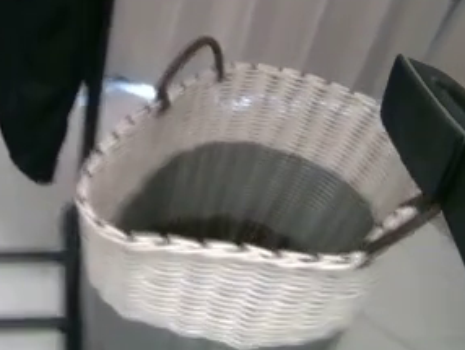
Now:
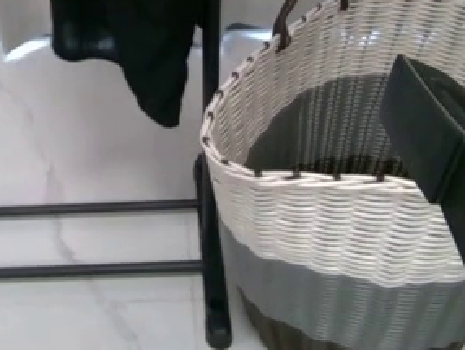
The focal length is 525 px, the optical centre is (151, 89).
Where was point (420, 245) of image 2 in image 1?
[273, 310]
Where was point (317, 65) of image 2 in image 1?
[192, 131]
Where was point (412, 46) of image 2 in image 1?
[275, 119]
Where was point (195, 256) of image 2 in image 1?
[58, 312]
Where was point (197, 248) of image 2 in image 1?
[60, 304]
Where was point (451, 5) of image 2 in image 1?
[310, 86]
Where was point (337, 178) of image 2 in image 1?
[203, 245]
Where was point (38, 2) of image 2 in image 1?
out of view
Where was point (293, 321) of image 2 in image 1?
out of view
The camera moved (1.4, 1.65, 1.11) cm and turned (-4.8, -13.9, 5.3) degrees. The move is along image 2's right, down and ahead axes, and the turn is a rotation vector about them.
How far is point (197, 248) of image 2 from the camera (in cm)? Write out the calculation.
Same point in image 1: (60, 304)
Lens distortion: small
Corrected for the turn = (60, 304) rotated by (4.8, 13.9, -5.3) degrees = (206, 254)
Shift in x = 206 − 197 = 9 px, too small to triangulate
Depth by eye ≈ 93.5 cm
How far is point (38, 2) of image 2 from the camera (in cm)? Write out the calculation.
Same point in image 1: out of view, so can't triangulate
Depth by eye ≈ 136.2 cm
